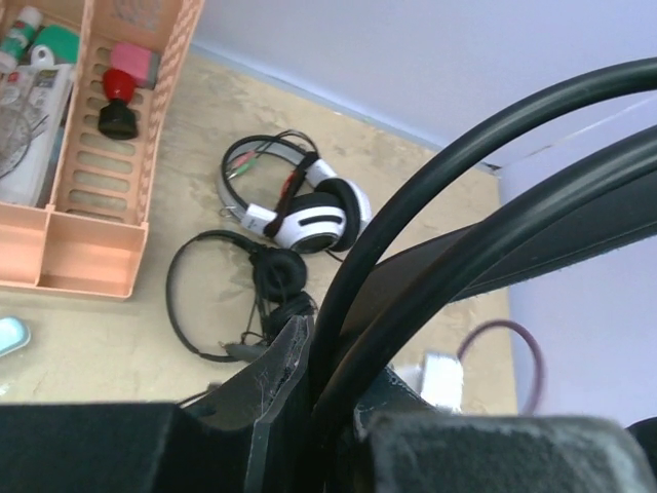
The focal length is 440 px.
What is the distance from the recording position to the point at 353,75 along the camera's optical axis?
2.265 ft

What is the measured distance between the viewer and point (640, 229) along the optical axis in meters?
0.084

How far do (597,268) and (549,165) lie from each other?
0.790ft

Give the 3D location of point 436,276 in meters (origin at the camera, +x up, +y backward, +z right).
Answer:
(-0.005, -0.077, 0.019)

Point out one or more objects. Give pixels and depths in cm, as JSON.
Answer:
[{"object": "slim all-black headset", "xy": [279, 273], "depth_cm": 55.4}, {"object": "white-and-black headset", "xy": [305, 210], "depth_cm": 55.2}]

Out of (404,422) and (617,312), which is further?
(617,312)

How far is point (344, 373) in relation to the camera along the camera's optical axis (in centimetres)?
8.2

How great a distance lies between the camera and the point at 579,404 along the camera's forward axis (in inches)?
28.27

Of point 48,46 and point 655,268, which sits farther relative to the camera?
point 655,268

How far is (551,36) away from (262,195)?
464 mm

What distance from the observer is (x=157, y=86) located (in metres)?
0.534

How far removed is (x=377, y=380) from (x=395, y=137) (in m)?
0.758

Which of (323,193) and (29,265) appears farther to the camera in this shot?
(323,193)

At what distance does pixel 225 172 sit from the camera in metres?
0.562

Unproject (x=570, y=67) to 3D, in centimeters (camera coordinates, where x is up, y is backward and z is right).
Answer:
(27.5, -65.6, 37.2)

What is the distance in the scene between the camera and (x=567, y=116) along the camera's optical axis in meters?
0.784

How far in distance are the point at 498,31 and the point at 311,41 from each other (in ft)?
0.855

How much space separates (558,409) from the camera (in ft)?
2.448
